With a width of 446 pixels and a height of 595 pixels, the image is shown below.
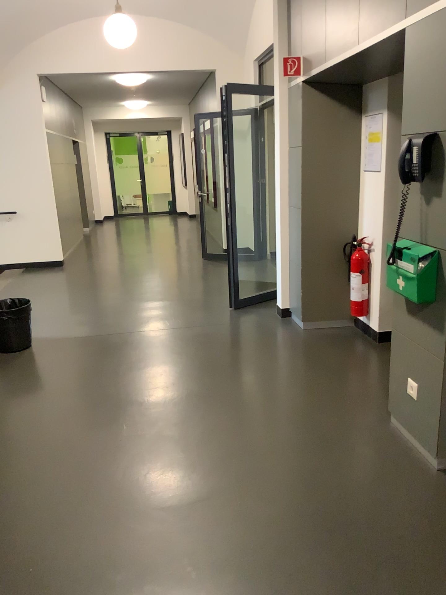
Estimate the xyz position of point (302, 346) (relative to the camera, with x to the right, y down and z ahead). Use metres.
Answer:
(0.67, 0.46, 4.12)

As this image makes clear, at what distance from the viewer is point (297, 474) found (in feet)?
7.99

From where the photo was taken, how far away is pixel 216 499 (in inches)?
89.6

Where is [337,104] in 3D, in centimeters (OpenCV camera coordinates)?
(93, -150, 399)

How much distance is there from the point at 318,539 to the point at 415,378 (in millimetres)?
939

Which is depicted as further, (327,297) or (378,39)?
(327,297)

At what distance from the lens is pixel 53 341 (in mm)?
4391

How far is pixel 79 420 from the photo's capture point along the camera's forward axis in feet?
9.94

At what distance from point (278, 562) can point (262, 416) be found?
44.3 inches

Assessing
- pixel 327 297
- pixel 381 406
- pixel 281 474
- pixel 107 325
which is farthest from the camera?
pixel 107 325

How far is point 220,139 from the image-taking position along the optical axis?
4.82 m

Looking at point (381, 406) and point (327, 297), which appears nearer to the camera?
point (381, 406)

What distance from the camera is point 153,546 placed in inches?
79.5

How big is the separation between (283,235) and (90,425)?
243 cm

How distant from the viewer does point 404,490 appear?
2289 millimetres

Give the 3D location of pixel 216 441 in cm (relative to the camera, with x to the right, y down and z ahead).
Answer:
(-3, 84, 275)

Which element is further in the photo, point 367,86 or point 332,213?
point 332,213

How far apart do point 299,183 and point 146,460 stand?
259 cm

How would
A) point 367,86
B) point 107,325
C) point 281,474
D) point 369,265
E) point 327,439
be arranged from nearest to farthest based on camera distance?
1. point 281,474
2. point 327,439
3. point 367,86
4. point 369,265
5. point 107,325

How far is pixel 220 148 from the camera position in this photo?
4.83 metres

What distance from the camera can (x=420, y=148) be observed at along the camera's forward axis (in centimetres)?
220

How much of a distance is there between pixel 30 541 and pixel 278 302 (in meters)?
3.29

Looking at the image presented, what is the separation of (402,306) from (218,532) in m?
1.37
